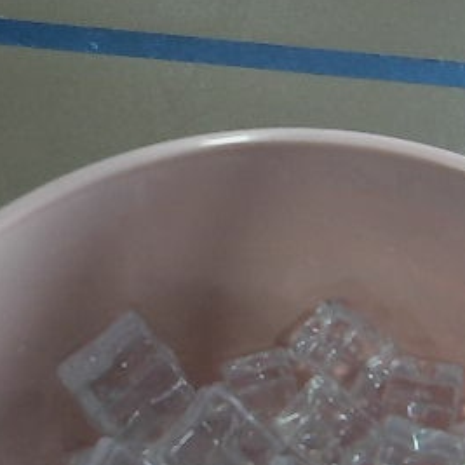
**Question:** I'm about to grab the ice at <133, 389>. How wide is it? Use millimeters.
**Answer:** 26 millimeters

